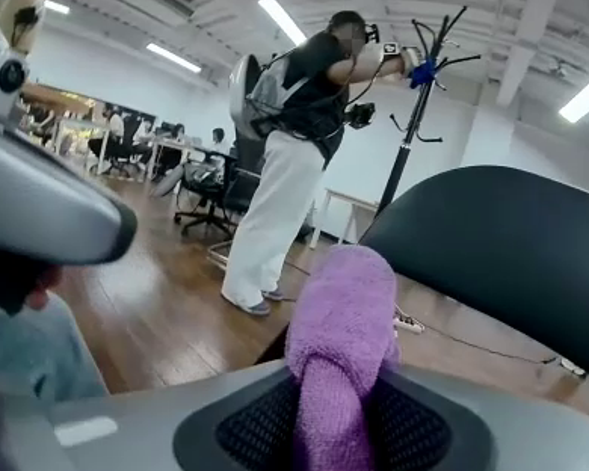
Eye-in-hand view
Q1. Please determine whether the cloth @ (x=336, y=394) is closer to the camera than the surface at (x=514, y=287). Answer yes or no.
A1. Yes.

